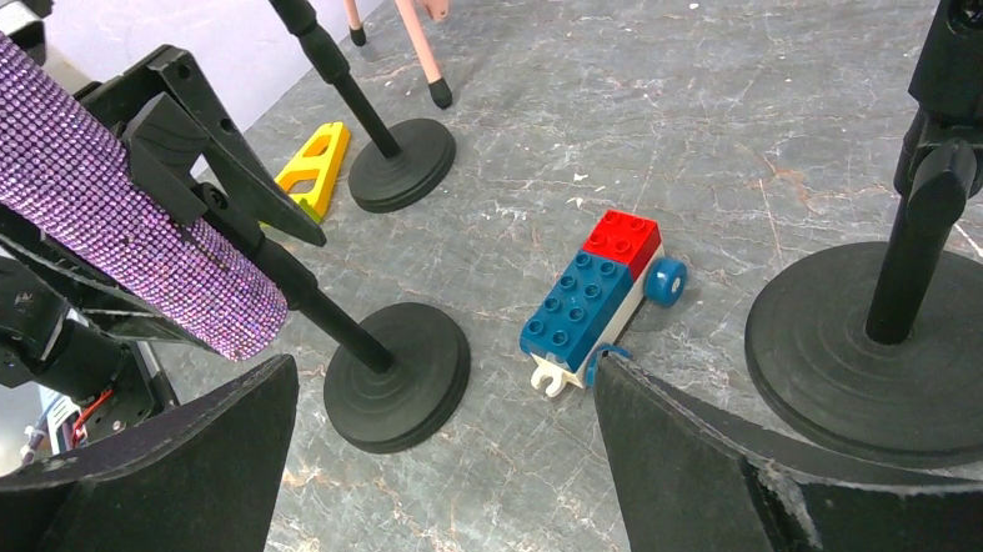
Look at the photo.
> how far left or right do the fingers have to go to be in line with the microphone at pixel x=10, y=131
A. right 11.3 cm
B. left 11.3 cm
B
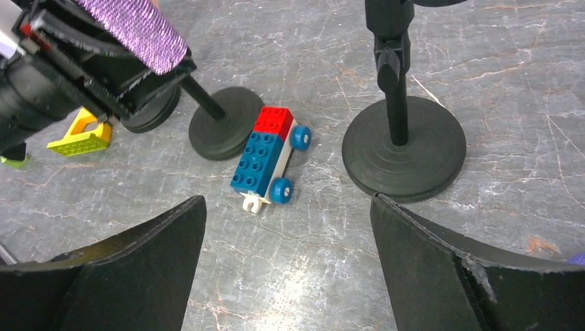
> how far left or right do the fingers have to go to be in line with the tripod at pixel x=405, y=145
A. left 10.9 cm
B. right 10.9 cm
B
